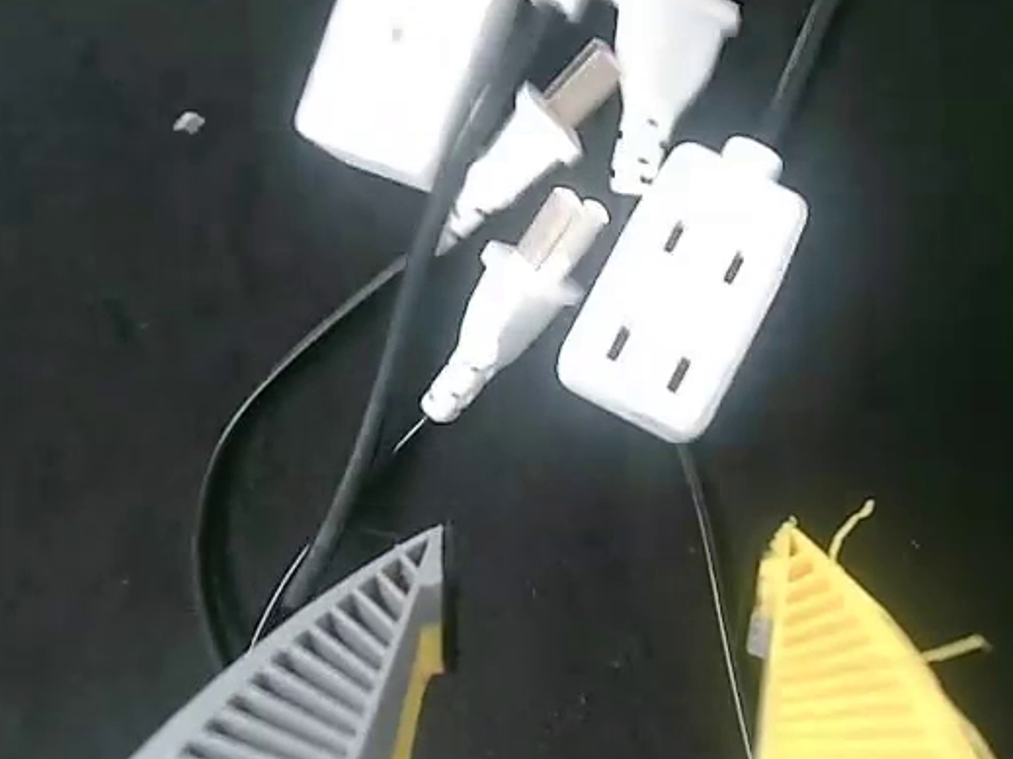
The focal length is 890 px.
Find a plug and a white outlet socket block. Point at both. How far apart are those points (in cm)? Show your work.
Plug: pixel (522, 291), depth: about 16.3 cm
White outlet socket block: pixel (662, 334), depth: about 15.2 cm
Offset across the image: about 2.6 cm
Depth offset = 16.3 - 15.2 = 1.1 cm
Distance = sqrt(offset across the image^2 + depth offset^2) = sqrt(2.6^2 + 1.1^2) = 2.8 cm
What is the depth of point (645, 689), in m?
0.18
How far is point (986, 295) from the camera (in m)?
0.16
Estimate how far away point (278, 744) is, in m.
0.09
